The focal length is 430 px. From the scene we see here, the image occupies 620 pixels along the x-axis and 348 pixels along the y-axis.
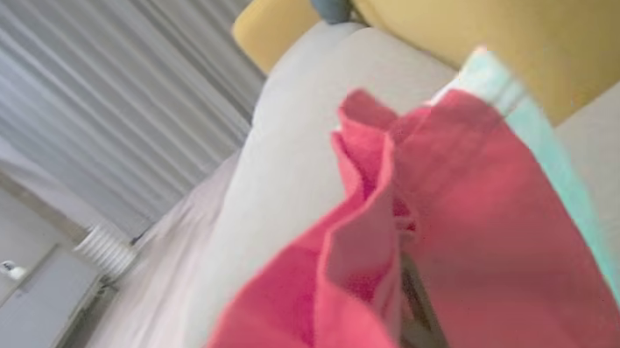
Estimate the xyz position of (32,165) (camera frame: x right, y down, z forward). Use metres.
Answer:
(-2.230, -0.048, 3.864)

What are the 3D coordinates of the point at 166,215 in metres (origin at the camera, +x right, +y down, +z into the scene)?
(-1.209, 0.369, 3.892)

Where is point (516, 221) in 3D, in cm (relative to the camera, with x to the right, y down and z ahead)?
(5.1, 1.2, 10.2)

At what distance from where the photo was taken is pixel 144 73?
11.896ft

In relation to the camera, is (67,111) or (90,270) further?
(67,111)

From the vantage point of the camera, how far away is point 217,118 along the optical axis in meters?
3.733

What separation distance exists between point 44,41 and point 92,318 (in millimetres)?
2058

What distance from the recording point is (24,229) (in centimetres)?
329.5

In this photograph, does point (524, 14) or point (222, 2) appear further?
point (222, 2)

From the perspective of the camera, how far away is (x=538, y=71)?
0.418 meters

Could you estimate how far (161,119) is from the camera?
375.0 centimetres

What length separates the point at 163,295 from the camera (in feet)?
7.104

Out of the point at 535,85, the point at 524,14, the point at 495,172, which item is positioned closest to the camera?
the point at 495,172

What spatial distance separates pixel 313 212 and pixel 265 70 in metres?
2.375

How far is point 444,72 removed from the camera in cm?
62.5

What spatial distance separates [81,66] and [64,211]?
44.40 inches

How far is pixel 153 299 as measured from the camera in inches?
88.93

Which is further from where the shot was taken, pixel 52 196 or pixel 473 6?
pixel 52 196

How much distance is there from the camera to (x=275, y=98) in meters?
1.473

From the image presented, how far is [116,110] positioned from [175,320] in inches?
95.23

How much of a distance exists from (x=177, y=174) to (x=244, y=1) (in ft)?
4.935

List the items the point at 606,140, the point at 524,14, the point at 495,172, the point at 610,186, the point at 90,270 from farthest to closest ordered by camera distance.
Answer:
the point at 90,270, the point at 524,14, the point at 606,140, the point at 610,186, the point at 495,172

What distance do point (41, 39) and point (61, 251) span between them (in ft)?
5.352
